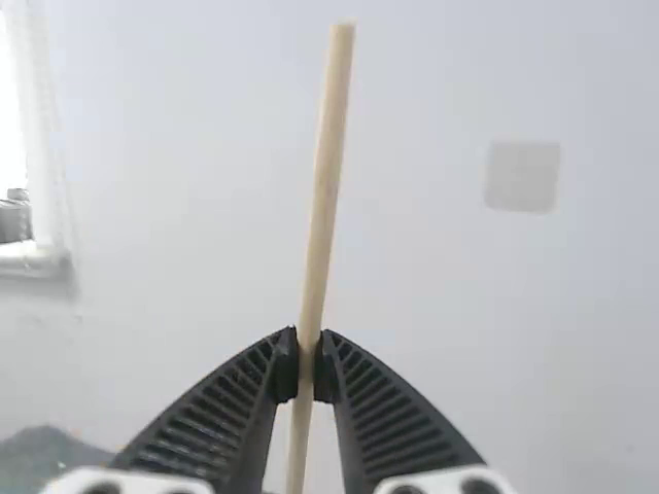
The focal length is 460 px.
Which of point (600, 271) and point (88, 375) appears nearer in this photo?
point (600, 271)

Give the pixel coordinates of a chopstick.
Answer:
(327,154)

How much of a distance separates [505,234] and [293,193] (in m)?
0.209

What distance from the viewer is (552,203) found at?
1.321ft

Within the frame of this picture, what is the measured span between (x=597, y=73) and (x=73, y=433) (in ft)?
2.381

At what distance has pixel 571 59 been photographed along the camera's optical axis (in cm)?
37.4

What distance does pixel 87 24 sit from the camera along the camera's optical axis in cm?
49.8

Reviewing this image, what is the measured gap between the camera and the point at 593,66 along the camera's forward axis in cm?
37.0

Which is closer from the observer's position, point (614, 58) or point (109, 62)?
point (614, 58)

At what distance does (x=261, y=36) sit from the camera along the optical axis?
44.8cm

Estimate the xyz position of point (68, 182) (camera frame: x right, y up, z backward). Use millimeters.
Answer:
(-319, 76, -549)

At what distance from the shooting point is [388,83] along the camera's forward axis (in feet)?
1.380

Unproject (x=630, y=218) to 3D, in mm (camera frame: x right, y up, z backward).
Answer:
(240, 24, -384)

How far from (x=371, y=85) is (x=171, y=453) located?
39.4cm

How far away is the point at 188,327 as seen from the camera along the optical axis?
0.554 m

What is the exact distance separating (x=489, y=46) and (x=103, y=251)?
18.71 inches

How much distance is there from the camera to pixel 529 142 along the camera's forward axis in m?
0.398

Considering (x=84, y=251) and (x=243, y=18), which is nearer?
(x=243, y=18)
